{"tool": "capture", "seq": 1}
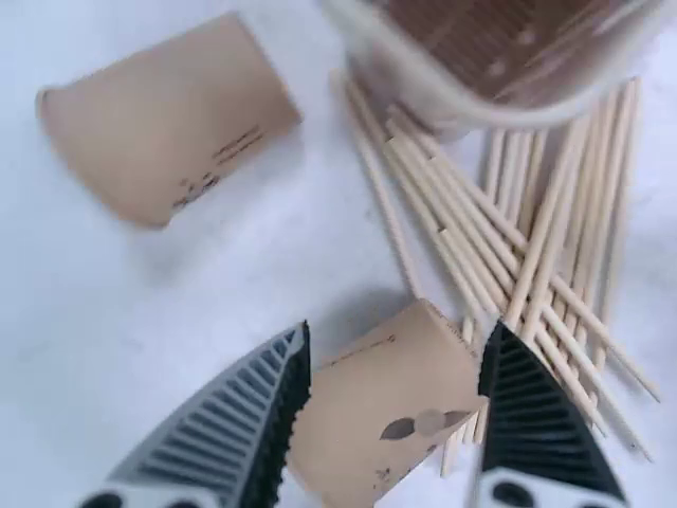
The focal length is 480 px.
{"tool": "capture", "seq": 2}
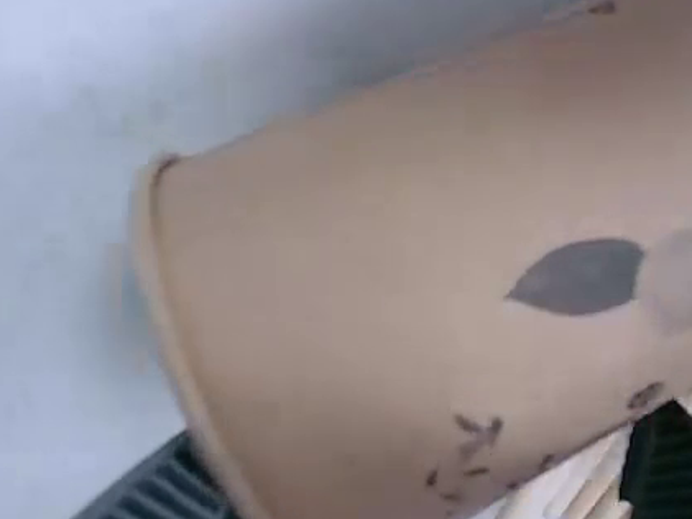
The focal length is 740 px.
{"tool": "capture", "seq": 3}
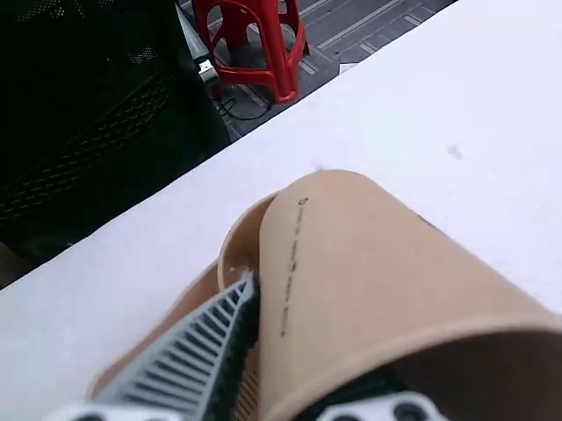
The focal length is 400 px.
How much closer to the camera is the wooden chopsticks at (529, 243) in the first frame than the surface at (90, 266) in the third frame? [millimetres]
156

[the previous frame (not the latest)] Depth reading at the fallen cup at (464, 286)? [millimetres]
90

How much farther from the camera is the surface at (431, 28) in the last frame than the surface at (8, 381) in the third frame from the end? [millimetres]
180

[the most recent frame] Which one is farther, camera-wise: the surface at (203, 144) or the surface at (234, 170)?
surface at (203, 144)

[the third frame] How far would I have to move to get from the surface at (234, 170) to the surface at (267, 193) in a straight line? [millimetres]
48

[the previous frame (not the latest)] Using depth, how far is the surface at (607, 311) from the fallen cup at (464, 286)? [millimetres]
18

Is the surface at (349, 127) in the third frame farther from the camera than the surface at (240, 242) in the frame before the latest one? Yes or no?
Yes

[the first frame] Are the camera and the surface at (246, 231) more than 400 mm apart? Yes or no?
No

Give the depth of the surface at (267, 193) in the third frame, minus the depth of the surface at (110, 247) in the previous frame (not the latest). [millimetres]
239

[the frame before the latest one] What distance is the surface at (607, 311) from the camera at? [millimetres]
92

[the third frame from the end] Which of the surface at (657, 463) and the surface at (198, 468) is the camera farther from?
surface at (657, 463)

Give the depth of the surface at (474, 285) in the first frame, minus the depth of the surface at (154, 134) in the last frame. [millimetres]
-426

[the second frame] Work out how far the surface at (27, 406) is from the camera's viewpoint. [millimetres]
172

